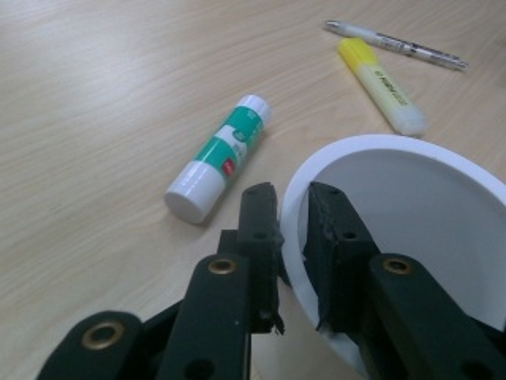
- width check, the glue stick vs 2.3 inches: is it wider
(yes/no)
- no
